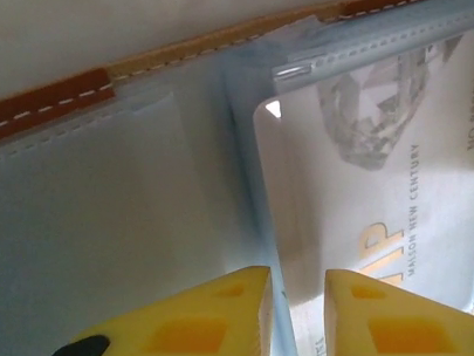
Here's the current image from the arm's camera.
Before grasping the card holder near (90, 193), what lateral and vertical alignment move is needed (cm)? No need to be exact.
To center the card holder near (90, 193) on the tool axis, the gripper moves 4 cm to the left and 3 cm up.
Before grasping the white credit card, what lateral and vertical alignment move is needed (cm)? No need to be exact.
To center the white credit card on the tool axis, the gripper moves 1 cm to the right and 3 cm up.
Give the along-axis distance from the fingertip plane to the white credit card. I need it in cm. No need to be exact.
The axial distance from the jaws to the white credit card is 1 cm.
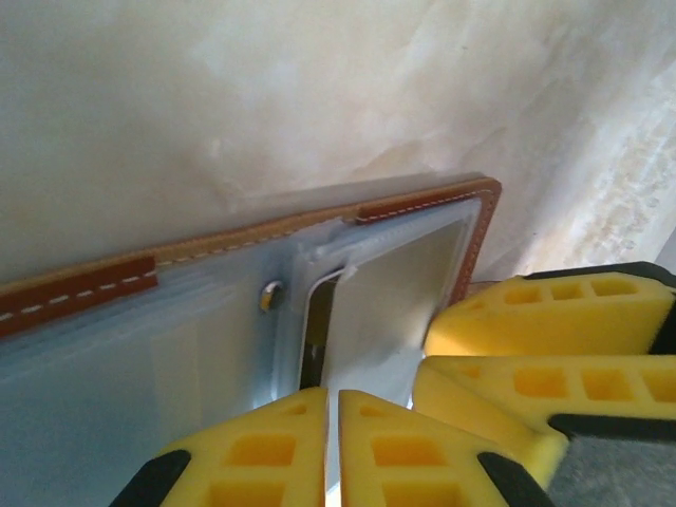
Before grasping the card holder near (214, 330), what lateral and vertical alignment move is needed (cm)? No need to be exact.
To center the card holder on the tool axis, the gripper moves 2 cm to the left and 3 cm up.
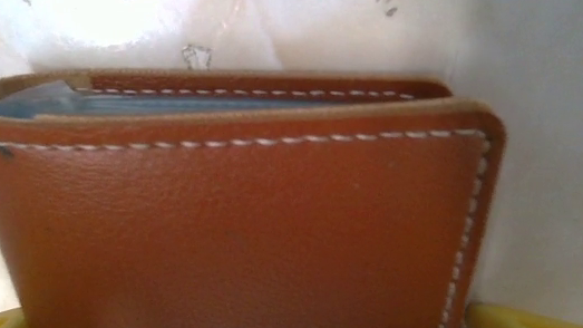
Before grasping the card holder near (213, 233), what lateral and vertical alignment move is needed (cm)? No need to be exact.
To center the card holder near (213, 233) on the tool axis, the gripper moves 1 cm to the left and 4 cm up.
